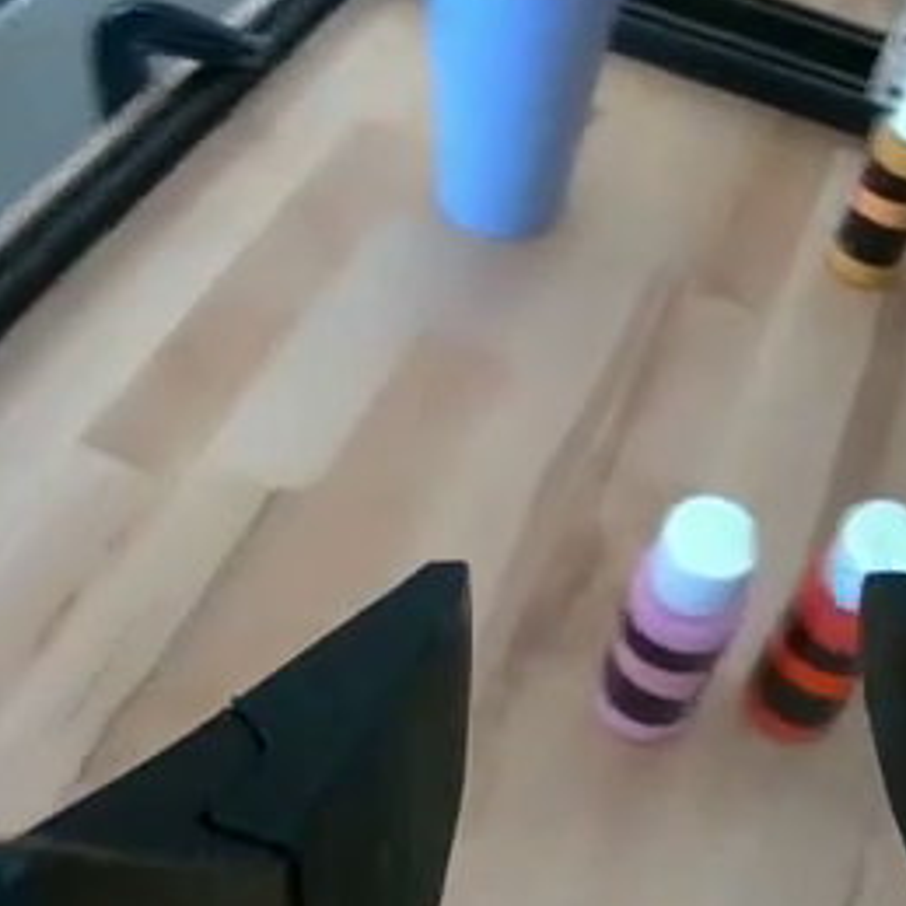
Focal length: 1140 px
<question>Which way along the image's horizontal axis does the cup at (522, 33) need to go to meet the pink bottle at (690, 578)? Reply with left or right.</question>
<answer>right</answer>
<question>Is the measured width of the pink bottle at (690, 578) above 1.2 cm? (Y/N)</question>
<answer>Y</answer>
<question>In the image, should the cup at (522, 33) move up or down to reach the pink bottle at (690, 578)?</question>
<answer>down</answer>
